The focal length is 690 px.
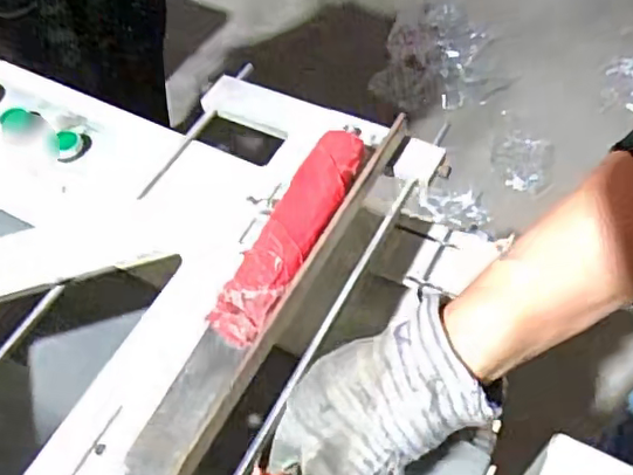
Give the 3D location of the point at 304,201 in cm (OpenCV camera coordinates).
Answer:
(-0.6, -2.0, 38.9)

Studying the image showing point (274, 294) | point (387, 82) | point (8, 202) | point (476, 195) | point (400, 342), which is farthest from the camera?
point (387, 82)

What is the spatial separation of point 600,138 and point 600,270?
1.322m

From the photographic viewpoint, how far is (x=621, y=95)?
5.226 feet

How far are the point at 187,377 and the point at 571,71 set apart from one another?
1.556m

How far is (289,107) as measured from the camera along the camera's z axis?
468 millimetres

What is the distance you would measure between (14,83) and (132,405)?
0.419m

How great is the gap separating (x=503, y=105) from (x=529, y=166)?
18.0 cm

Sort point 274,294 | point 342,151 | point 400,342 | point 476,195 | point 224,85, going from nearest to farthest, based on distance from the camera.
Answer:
point 400,342 → point 274,294 → point 342,151 → point 224,85 → point 476,195

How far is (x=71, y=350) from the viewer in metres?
0.509

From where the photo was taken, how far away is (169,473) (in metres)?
0.328

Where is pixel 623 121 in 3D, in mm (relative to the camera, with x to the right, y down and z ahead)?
(714, -271, 1578)

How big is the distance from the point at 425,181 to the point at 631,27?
4.901ft

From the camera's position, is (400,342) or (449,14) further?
(449,14)

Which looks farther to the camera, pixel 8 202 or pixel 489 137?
pixel 489 137

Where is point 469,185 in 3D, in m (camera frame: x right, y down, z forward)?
(0.323, -0.110, 1.439)

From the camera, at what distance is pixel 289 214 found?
1.261ft

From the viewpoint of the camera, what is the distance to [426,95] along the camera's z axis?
1596 mm

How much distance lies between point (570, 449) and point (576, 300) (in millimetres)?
99

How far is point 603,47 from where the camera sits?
5.468 ft

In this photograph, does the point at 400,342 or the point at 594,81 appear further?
the point at 594,81

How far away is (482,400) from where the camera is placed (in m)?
0.312

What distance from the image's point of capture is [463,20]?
1.701 m
